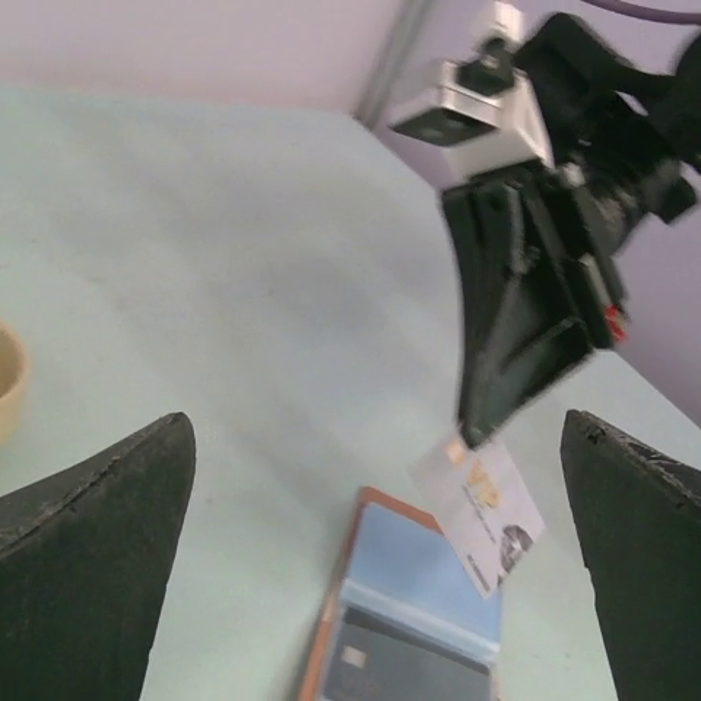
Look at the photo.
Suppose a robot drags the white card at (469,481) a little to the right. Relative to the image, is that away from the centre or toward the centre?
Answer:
away from the centre
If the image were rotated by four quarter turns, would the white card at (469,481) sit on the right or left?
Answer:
right
